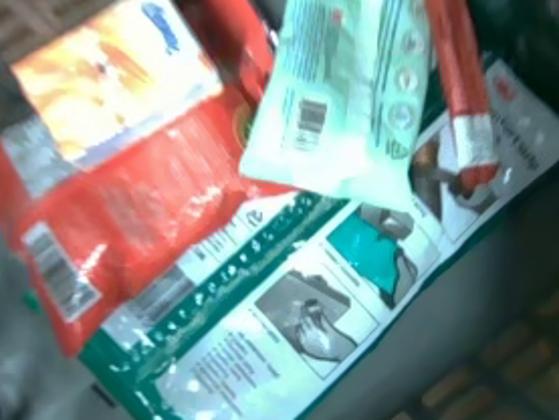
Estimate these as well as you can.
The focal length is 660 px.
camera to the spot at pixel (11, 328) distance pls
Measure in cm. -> Approximately 33.2cm.
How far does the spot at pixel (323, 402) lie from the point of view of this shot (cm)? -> That's 33.6cm.
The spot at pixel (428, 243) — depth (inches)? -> The camera is 13.0in from the spot at pixel (428, 243).
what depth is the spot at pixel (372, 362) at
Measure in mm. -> 338mm.
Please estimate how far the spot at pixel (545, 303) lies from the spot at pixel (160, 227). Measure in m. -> Looks like 0.194m.
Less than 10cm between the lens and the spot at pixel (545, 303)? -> no
